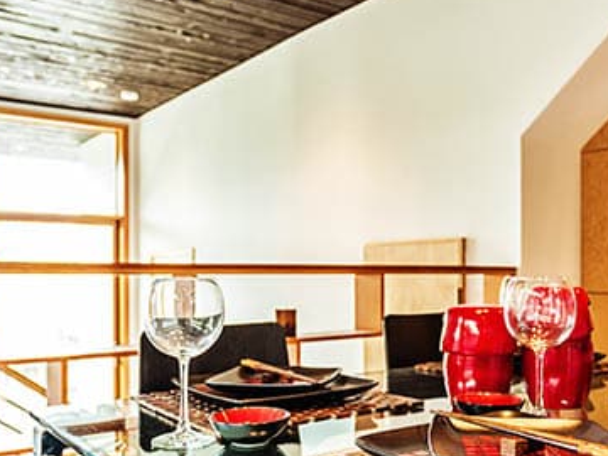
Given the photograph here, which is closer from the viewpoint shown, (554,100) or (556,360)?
(556,360)

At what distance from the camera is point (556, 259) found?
3.11 meters

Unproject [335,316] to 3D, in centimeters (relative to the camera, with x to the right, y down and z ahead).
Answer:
(20, 54, 433)

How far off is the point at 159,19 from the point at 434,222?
2150 mm

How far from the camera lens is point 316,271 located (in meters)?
2.78

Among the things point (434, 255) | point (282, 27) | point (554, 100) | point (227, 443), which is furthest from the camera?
point (282, 27)

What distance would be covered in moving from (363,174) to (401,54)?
0.69 meters

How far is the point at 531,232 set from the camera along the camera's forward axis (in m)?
3.01

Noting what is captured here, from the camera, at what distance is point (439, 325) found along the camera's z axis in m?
2.05

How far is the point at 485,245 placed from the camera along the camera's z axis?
3179 mm

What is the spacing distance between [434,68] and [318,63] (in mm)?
1105

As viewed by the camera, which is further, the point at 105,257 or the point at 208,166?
the point at 105,257

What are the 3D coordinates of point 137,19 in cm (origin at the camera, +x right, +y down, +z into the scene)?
(-97, -123, 449)

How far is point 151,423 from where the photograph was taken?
123cm

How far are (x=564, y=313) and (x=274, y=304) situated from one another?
3.89 m

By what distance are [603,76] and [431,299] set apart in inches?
48.2

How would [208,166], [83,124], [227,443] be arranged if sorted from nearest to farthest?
[227,443] < [208,166] < [83,124]

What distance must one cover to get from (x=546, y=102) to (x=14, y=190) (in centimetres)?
511

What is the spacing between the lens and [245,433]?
100cm

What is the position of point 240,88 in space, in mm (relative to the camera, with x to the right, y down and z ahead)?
(-440, -1005, 5396)

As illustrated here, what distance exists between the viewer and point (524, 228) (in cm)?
299

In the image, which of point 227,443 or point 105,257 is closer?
point 227,443

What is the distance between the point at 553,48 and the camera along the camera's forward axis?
9.69ft
